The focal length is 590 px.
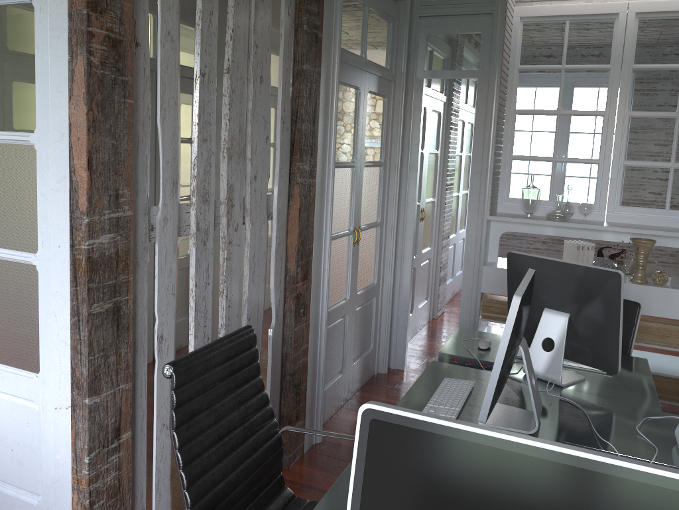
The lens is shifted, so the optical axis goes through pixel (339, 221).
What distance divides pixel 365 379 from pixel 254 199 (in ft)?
6.77

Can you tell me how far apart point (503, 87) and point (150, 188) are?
8.37ft

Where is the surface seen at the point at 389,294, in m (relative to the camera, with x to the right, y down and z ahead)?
(0.36, 0.52, 4.23)

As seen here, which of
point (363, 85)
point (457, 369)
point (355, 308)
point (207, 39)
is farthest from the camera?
point (355, 308)

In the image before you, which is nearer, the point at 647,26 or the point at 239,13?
the point at 239,13

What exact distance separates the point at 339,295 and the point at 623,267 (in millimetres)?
1833

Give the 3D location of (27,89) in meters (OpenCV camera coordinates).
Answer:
(-1.09, -0.46, 2.05)

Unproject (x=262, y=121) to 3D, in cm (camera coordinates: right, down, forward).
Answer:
(-33, -43, 250)

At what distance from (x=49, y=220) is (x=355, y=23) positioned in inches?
81.3

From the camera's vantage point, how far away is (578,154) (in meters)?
4.10

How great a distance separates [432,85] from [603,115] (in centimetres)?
151

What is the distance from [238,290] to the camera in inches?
96.3

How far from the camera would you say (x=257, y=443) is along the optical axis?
6.08ft

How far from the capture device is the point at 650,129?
3.92 metres

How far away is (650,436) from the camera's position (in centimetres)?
192

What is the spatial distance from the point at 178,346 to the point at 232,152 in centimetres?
270

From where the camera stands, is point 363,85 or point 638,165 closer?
point 363,85

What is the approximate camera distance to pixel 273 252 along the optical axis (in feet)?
8.89

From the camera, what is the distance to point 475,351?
8.75ft

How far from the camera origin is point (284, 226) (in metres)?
2.77

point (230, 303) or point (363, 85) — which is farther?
point (363, 85)

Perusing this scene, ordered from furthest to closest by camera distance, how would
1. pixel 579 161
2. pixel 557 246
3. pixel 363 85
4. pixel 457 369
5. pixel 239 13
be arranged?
pixel 557 246, pixel 579 161, pixel 363 85, pixel 457 369, pixel 239 13

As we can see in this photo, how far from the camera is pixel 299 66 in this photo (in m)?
2.72
